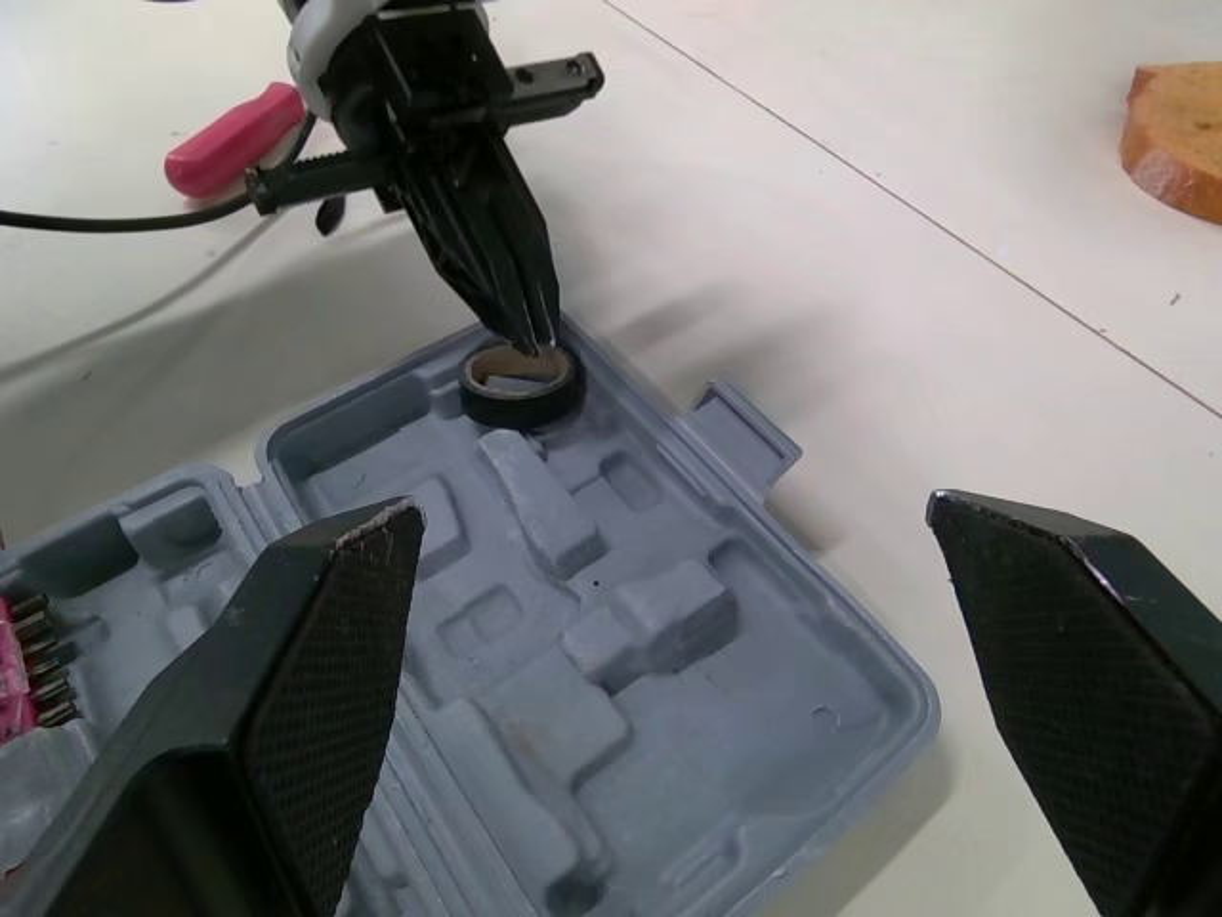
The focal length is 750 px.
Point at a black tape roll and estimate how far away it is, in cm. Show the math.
Pixel: (554, 373)
Edges: (460, 384), (582, 392)
Span in the image = sqrt((582 - 460)^2 + (392 - 384)^2) = 122 px
Real span ≈ 4.3 cm
Distance = focal length * real span / span in the image = 750 * 4.3 / 122 = 26.4 cm
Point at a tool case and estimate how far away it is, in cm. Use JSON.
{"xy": [652, 707], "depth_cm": 21.1}
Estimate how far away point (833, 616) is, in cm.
21.7
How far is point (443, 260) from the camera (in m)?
0.242
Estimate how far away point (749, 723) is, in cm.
20.8
